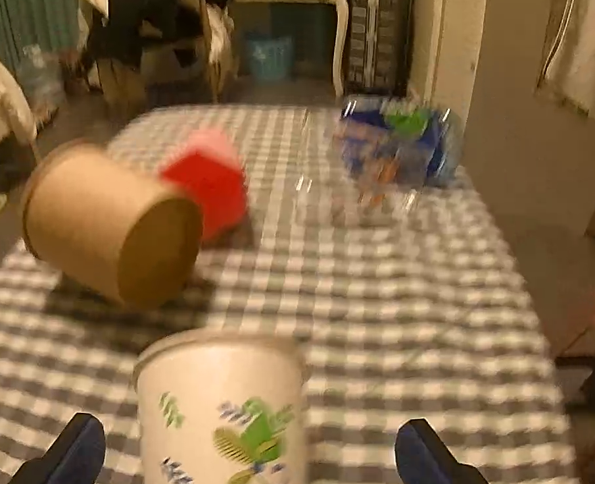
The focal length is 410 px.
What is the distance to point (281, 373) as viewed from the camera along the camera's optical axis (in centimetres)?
12.8

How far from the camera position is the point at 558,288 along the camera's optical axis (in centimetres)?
103.5

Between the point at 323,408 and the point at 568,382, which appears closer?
the point at 323,408

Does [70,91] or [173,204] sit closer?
[173,204]

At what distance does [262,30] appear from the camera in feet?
7.812

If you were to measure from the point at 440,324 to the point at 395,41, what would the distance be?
2.194 m

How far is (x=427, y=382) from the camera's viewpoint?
193 mm

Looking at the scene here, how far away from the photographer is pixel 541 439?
163mm

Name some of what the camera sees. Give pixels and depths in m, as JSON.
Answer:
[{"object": "white paper cup", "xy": [227, 459], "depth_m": 0.103}, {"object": "checked tablecloth", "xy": [384, 328], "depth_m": 0.224}, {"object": "brown paper tub", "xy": [114, 226], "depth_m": 0.187}]

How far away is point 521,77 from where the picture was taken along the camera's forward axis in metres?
1.024

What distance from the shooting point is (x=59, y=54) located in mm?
2299

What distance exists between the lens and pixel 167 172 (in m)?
0.253

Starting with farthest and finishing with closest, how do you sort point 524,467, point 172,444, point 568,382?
point 568,382, point 524,467, point 172,444

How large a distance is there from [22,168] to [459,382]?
73.34 inches

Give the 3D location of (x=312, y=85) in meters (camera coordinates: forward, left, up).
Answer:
(2.385, -0.110, 0.967)

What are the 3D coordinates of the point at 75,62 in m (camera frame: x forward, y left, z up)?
(2.284, 1.447, 1.293)

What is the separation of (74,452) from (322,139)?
407mm

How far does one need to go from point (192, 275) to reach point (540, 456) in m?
0.231
